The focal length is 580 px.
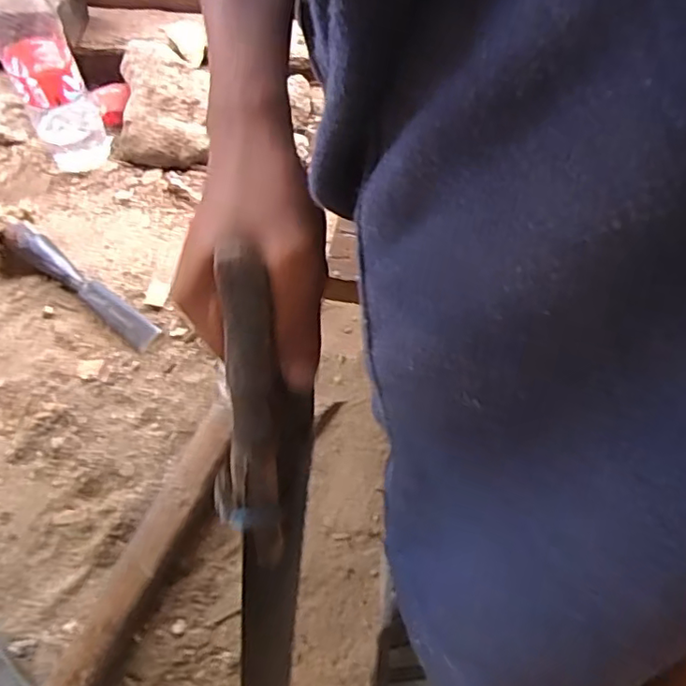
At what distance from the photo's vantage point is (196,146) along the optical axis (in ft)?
2.023

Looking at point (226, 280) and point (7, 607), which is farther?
point (7, 607)

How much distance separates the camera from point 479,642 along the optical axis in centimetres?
20.1

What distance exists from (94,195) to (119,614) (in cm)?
40.4

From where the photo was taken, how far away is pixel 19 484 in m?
0.492

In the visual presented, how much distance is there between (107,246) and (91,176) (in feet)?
0.347

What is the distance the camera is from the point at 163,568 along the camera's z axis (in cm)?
44.9

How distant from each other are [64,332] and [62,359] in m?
0.026

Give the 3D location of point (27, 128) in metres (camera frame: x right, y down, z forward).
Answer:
(-0.361, -0.252, 0.661)

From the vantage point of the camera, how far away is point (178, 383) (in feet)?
1.682

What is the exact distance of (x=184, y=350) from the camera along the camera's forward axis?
52.4 cm

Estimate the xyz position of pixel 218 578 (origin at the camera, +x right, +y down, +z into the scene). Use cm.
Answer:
(-8.7, 16.2, 44.9)

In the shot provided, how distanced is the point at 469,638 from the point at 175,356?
379mm

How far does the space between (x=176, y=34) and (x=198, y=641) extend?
61.4cm

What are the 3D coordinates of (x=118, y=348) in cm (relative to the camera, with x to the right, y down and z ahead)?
(-19.6, -0.1, 53.1)

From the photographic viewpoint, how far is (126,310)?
538 millimetres

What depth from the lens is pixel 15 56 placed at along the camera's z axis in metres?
0.538

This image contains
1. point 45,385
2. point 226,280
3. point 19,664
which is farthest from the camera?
point 45,385

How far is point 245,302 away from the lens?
239 millimetres

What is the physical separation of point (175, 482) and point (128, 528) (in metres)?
0.053

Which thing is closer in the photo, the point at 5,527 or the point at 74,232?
the point at 5,527

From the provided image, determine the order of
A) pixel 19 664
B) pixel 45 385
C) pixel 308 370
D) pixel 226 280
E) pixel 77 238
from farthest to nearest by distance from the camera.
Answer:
1. pixel 77 238
2. pixel 45 385
3. pixel 19 664
4. pixel 308 370
5. pixel 226 280

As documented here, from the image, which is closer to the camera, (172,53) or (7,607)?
(7,607)
